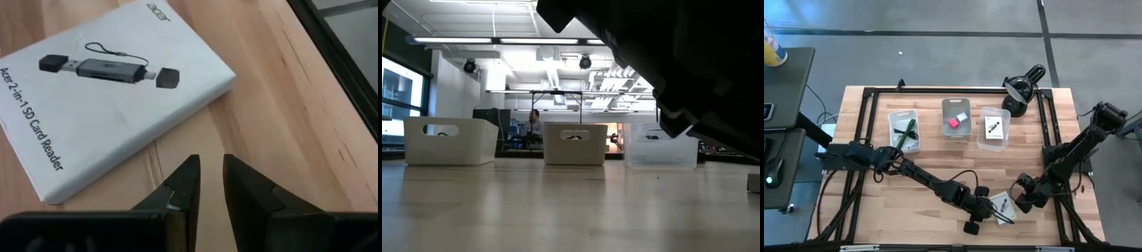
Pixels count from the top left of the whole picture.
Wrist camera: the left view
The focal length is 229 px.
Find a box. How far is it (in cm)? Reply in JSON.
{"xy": [102, 90], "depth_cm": 13.2}
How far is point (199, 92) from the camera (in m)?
0.133
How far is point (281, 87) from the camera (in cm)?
14.9
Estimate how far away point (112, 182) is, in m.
0.121
